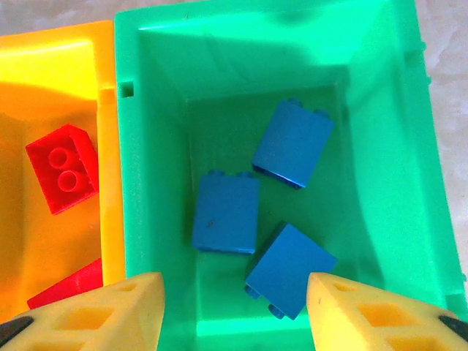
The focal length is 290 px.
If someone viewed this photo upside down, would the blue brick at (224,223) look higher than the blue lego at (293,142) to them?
yes
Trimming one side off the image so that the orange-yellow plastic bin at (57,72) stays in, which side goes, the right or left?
right
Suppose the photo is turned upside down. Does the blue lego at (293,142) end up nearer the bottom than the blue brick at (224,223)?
yes
